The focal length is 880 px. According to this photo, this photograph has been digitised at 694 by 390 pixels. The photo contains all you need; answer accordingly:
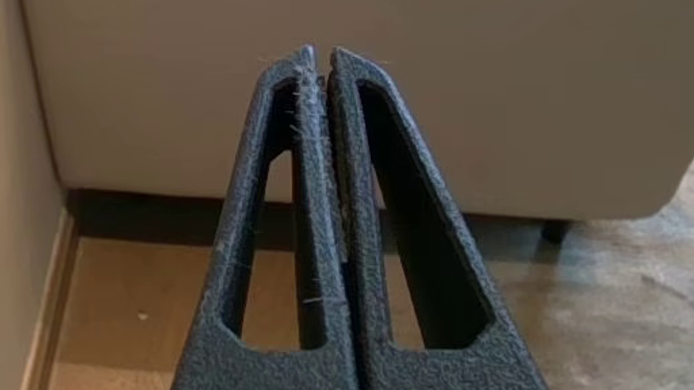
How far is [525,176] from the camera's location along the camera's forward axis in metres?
1.203

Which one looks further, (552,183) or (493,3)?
(552,183)

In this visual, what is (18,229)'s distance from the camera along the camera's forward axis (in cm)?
100.9

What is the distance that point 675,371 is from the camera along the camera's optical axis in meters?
1.331

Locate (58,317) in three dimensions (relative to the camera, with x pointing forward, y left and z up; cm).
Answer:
(122.4, 40.8, -17.2)

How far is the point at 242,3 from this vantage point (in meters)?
0.947

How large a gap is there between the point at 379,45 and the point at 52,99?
1.326 ft

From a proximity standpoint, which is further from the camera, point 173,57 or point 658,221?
point 658,221

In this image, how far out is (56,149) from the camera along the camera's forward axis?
113.2cm

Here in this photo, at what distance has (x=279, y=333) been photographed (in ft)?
4.193

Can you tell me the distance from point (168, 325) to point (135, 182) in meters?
0.219

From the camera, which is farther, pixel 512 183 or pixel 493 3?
pixel 512 183

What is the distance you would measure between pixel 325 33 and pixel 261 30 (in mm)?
71

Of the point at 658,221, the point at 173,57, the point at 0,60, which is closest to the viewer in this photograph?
the point at 0,60

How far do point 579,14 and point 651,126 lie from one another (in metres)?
0.225

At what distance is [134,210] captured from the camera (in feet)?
4.507

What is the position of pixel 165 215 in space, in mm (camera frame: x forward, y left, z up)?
(1374, 288, -33)

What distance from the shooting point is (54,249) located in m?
1.222

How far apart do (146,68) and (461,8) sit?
0.366 meters

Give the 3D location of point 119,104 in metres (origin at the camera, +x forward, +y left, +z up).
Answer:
(1.067, 0.283, 0.111)

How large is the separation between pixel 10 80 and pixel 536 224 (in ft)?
2.839

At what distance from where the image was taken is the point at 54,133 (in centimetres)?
110.6

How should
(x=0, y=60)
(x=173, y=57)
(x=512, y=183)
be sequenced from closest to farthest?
1. (x=0, y=60)
2. (x=173, y=57)
3. (x=512, y=183)
